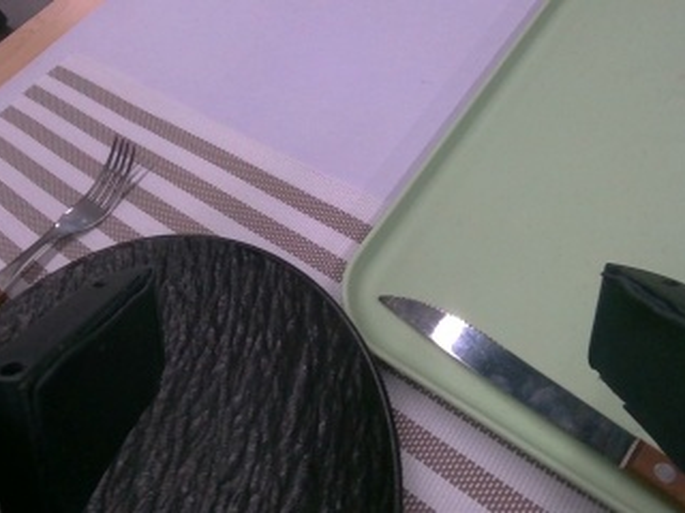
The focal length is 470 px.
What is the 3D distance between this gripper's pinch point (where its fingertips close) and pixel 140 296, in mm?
53

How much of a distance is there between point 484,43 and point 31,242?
291 millimetres

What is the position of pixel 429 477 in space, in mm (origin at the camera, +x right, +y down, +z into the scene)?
(33, 84, 175)

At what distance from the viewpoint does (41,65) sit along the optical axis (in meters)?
0.338

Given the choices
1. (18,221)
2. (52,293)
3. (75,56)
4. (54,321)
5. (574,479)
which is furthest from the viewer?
(75,56)

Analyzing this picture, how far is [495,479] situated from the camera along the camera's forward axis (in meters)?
0.172

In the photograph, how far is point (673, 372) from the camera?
72mm

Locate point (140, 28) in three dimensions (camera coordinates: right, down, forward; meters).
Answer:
(-0.154, -0.173, 0.346)

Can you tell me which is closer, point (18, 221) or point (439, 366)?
point (439, 366)

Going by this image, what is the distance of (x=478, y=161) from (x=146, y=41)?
10.21 inches

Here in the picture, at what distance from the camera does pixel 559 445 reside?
0.565ft

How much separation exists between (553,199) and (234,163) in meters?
0.169

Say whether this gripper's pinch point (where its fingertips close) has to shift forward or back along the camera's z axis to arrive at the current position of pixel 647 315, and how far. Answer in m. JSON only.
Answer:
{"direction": "back", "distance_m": 0.039}

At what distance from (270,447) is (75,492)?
120 mm

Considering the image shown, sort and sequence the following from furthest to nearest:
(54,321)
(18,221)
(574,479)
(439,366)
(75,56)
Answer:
(75,56) → (18,221) → (439,366) → (574,479) → (54,321)

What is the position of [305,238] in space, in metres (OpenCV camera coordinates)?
(-0.019, -0.009, 0.234)

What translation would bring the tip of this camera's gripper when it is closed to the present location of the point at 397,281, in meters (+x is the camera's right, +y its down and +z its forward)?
(0.019, 0.004, 0.100)

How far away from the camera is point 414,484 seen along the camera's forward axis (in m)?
0.175

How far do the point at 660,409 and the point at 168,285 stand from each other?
0.625ft

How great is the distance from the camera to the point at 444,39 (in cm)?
29.0

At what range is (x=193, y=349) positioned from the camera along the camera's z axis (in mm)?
201

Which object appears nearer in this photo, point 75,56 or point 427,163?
point 427,163

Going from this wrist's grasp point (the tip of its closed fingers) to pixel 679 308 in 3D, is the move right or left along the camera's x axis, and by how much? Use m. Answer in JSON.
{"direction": "right", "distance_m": 0.046}

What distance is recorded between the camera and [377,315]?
205 millimetres

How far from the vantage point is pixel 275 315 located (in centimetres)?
19.7

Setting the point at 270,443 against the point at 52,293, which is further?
the point at 52,293

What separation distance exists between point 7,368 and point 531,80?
273mm
